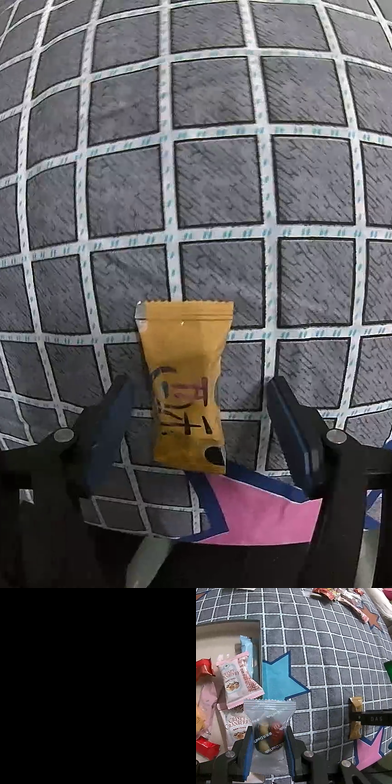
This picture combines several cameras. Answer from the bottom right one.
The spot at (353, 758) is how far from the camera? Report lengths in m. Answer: about 0.258 m
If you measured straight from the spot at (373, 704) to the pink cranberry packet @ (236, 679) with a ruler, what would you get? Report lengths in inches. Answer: about 13.4 in
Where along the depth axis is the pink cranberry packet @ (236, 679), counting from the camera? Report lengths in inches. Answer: about 6.8 in
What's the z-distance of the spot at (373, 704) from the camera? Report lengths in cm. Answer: about 30.3 cm
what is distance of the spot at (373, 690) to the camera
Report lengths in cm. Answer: about 31.0 cm
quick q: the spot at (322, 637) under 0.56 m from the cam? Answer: yes
